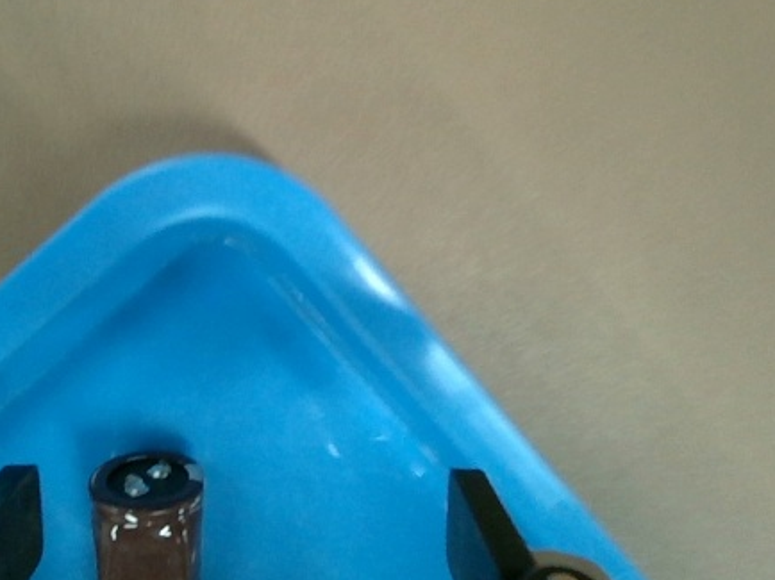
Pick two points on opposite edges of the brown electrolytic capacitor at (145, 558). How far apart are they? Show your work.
Physical size ≈ 2.5 cm
Edges: (97, 558), (199, 558)
Apparent size = 199 − 97 = 102 px
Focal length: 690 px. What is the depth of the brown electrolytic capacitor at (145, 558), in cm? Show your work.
Depth = focal length × physical size ÷ apparent size = 690 × 2.5 ÷ 102 = 16.9 cm
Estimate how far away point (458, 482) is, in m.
0.142
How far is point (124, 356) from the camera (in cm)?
18.6
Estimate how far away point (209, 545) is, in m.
0.199
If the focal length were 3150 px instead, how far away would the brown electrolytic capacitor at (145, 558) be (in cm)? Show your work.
Depth = focal length × physical size ÷ apparent size = 3150 × 2.5 ÷ 102 = 77.2 cm
